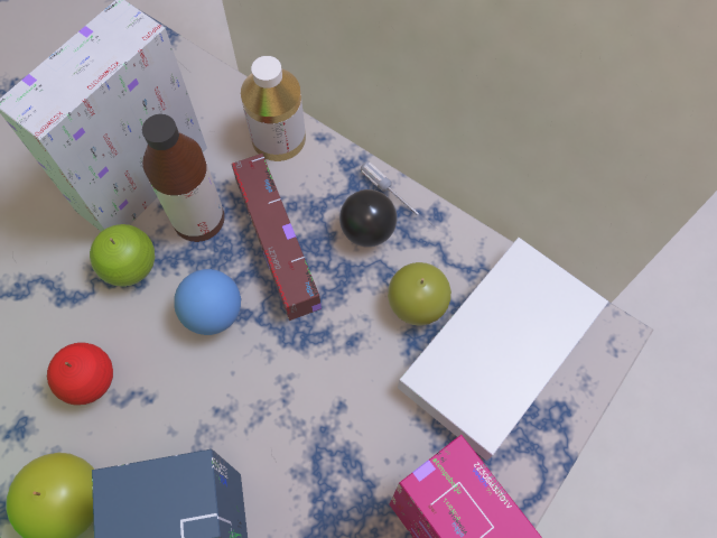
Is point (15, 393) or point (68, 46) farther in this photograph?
point (15, 393)

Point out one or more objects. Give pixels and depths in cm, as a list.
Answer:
- bottle [273,110]: 75.8 cm
- box [102,112]: 66.1 cm
- screwdriver [381,182]: 81.7 cm

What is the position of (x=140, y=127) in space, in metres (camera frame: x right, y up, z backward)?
(-0.214, 0.139, -0.720)

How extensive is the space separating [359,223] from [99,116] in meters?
0.268

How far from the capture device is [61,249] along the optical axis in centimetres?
80.0

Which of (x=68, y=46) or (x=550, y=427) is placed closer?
(x=68, y=46)

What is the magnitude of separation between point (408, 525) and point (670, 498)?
958mm

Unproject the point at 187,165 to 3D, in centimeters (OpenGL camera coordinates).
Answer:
(-15.9, 9.7, -68.3)

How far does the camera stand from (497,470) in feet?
2.332

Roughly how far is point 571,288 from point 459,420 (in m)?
0.181

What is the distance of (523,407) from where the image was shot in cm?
69.9

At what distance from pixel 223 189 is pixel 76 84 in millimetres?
224

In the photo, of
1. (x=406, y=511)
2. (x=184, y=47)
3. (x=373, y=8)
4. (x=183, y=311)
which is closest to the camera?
(x=406, y=511)

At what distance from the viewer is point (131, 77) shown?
2.182ft

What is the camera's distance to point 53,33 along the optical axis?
0.913 metres

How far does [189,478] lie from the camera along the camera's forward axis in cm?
55.6

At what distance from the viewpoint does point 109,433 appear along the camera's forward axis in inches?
28.48

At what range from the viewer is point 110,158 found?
2.330 ft
